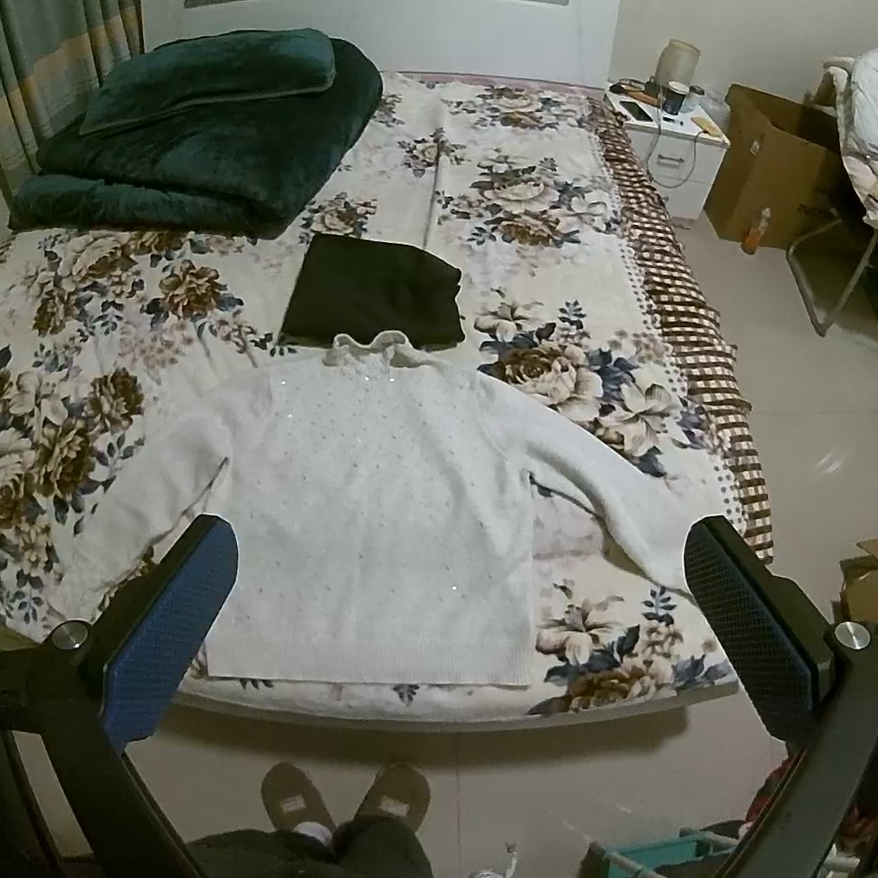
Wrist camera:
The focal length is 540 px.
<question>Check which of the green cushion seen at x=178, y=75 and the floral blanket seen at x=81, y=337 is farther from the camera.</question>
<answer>the green cushion</answer>
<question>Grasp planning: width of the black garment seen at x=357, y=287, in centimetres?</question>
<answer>28.9 centimeters</answer>
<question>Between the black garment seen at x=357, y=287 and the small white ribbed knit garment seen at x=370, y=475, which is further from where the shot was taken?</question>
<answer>the black garment</answer>
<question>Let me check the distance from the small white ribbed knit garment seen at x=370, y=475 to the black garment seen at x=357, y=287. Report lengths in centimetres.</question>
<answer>35.4 centimeters</answer>
